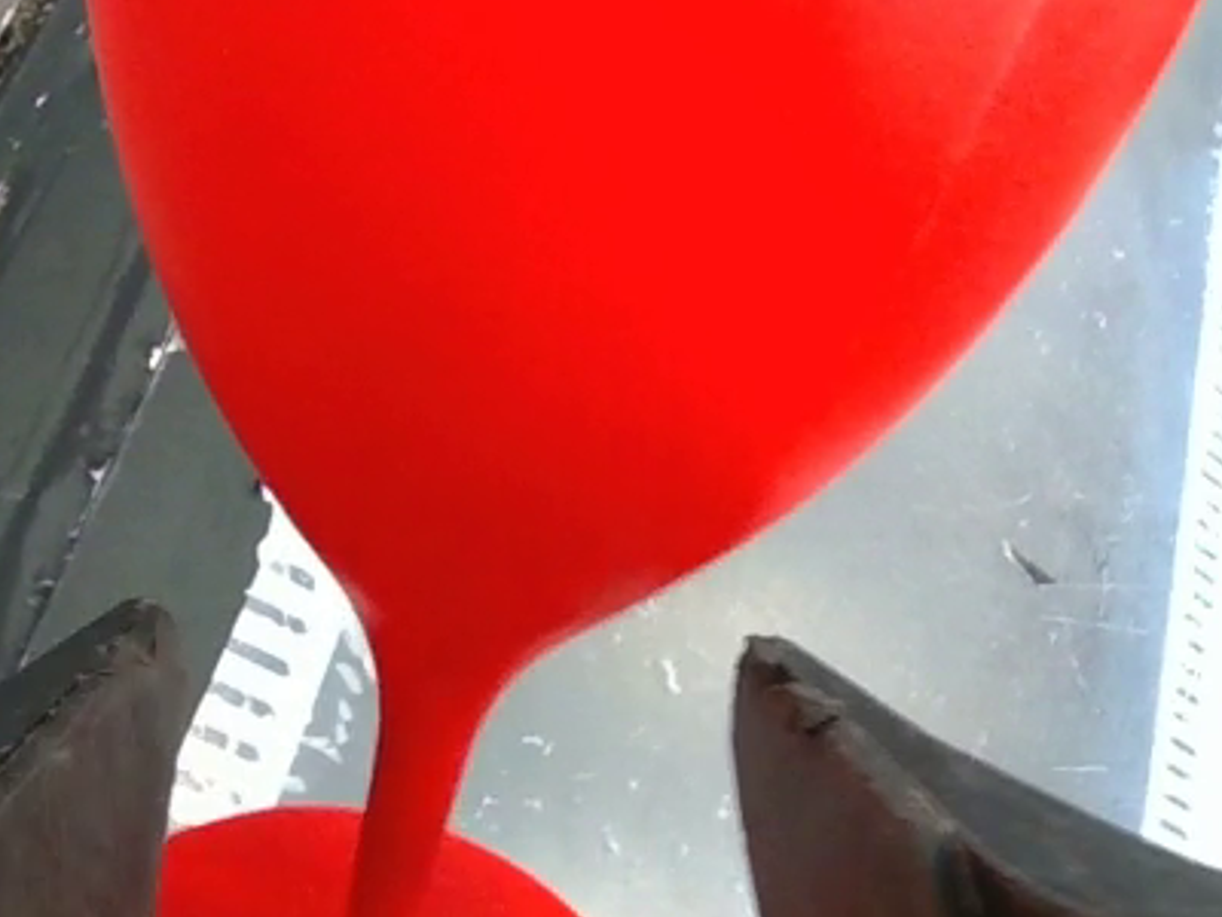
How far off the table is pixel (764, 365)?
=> 241 mm
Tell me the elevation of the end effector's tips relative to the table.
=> 169 mm
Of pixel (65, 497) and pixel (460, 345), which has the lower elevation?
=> pixel (65, 497)
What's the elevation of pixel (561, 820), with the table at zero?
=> 0 mm
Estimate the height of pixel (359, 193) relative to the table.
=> 232 mm
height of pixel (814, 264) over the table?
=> 247 mm
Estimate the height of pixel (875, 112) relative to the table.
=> 253 mm
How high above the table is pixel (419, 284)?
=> 231 mm
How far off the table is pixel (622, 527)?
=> 228 mm
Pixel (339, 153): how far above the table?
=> 233 mm
